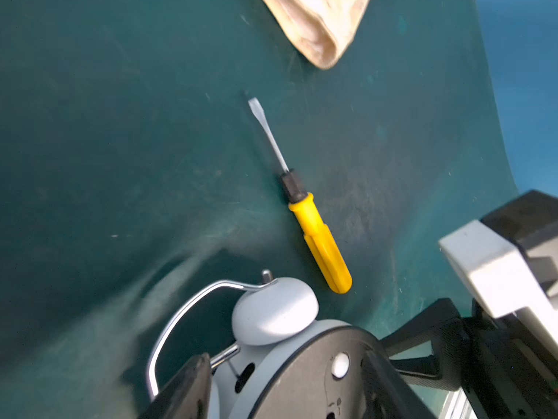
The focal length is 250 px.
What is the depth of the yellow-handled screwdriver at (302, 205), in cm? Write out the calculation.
True span ~ 14.5 cm
Opposite edges: (250, 100), (346, 292)
Apparent span = sqrt((346 - 250)**2 + (292 - 100)**2) = 215 px
Depth = focal length * true span / apparent span = 250 * 14.5 / 215 = 16.9 cm
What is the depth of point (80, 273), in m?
0.110
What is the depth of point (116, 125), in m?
0.117
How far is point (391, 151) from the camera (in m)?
0.244
